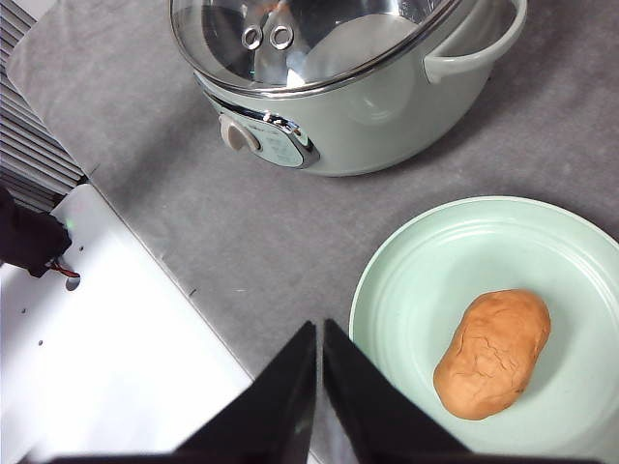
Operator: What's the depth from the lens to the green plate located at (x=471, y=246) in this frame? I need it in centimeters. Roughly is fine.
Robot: 34cm.
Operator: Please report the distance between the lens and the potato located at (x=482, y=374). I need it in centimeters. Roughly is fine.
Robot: 26cm.
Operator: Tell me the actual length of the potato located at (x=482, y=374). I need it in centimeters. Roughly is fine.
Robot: 9cm.
